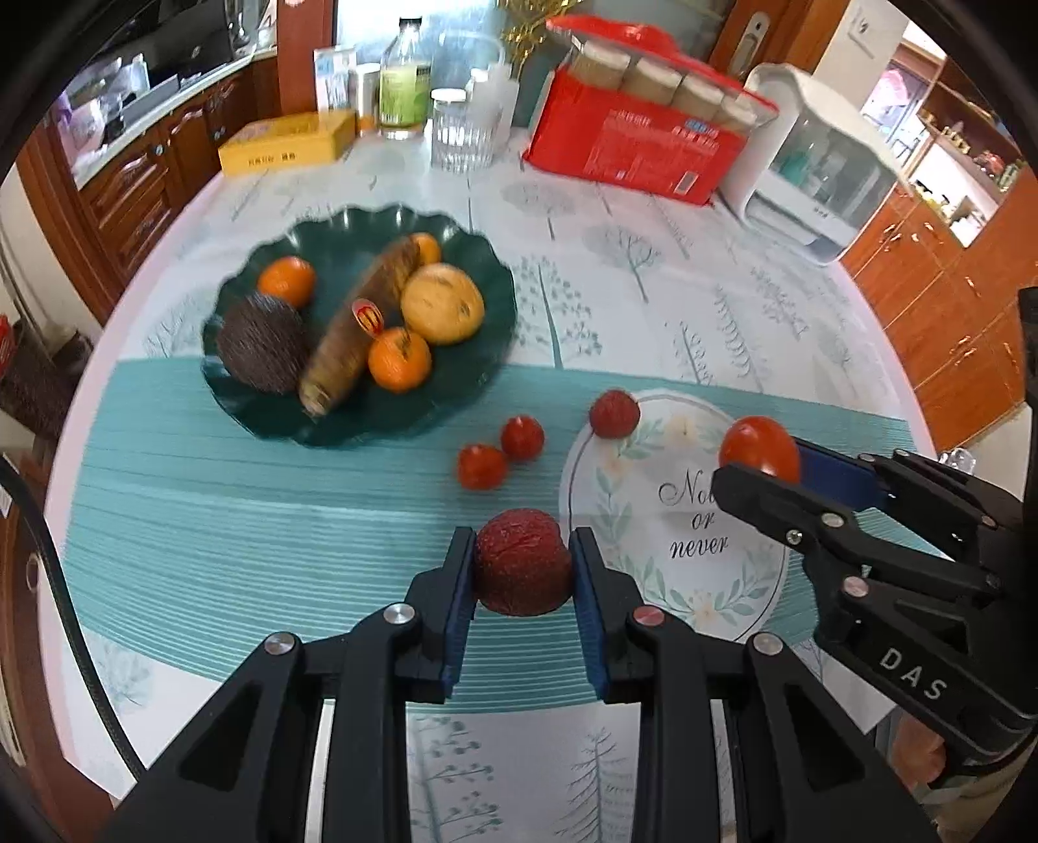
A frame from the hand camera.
The dark green plate seen at column 468, row 383 and the dark red bayberry seen at column 523, row 561 sit about 16.2 cm from each other.
The width of the dark red bayberry is 2.7 cm.
Between the dark red bayberry and the yellow box, the one that comes first in depth is the dark red bayberry.
